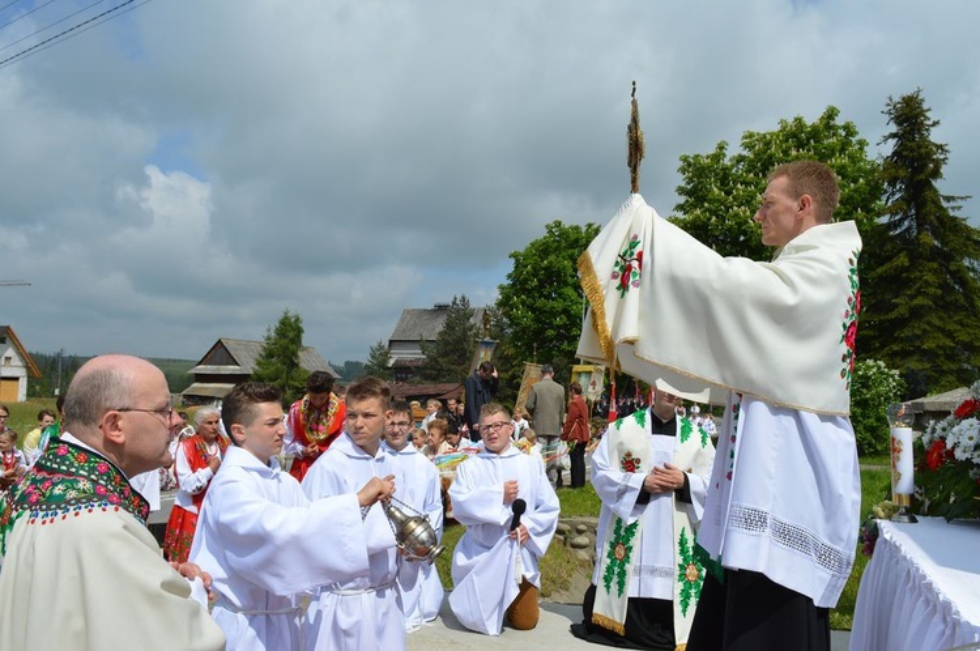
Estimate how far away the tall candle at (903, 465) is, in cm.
446.9
